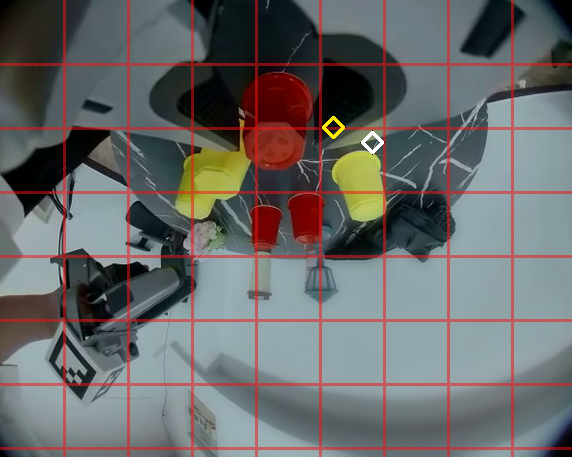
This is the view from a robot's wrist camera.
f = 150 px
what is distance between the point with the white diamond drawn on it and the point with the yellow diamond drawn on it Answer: 0.137 m
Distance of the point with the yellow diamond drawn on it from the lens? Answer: 0.081 m
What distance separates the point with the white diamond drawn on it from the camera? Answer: 0.175 m
